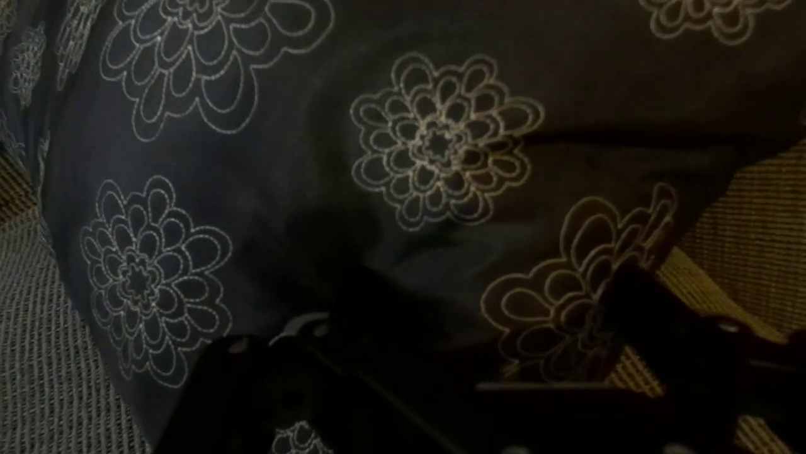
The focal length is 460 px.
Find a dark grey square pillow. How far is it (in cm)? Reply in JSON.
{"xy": [441, 139], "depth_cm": 12.5}
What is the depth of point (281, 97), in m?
0.137
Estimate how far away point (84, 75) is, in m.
0.184
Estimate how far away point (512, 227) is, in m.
0.125
